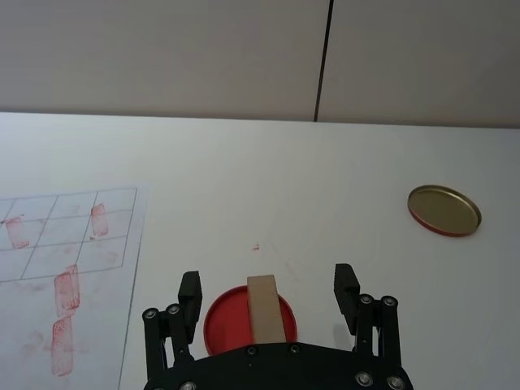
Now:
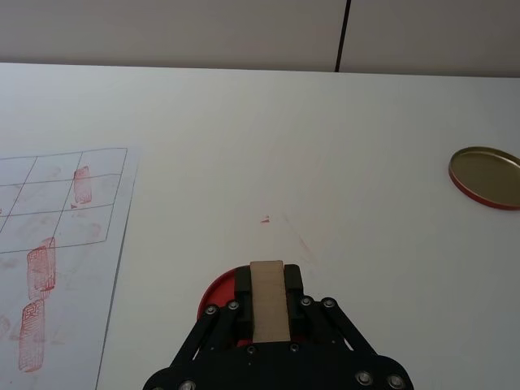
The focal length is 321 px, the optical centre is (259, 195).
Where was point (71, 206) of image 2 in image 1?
[90, 238]
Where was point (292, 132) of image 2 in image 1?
[277, 173]
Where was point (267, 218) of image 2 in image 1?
[257, 246]
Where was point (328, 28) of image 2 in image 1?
[305, 86]
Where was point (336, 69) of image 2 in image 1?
[315, 118]
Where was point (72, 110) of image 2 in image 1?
[88, 155]
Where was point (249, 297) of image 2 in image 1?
[247, 305]
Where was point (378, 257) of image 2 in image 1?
hidden
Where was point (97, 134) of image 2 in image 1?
[111, 175]
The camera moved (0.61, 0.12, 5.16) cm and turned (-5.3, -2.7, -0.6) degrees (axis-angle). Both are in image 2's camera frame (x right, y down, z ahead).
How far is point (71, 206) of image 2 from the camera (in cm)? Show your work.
Same point in image 1: (90, 238)
Lens distortion: small
Corrected for the turn = (90, 238) rotated by (5.3, 2.7, 0.6) degrees = (110, 206)
Parallax in x = 110 − 71 = 39 px
Pixels from centre = 110 − 259 = -149 px
Depth = (focal length × move right − pixels from centre × move ahead) ÷ parallax = (321 × 0.61 − (-149) × 5.16) ÷ 39 = (195.81 − (-768.84)) ÷ 39 = 964.65 ÷ 39 = 24.7 cm
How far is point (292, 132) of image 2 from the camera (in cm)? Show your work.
Same point in image 1: (277, 173)
Lens distortion: small
Corrected for the turn = (277, 173) rotated by (5.3, 2.7, 0.6) degrees = (293, 143)
Parallax in y = 143 − 132 = 11 px
Pixels from centre = 143 − 195 = -52 px
Depth = (focal length × move down − pixels from centre × move ahead) ÷ parallax = (321 × 0.12 − (-52) × 5.16) ÷ 11 = (38.52 − (-268.32)) ÷ 11 = 306.84 ÷ 11 = 27.9 cm
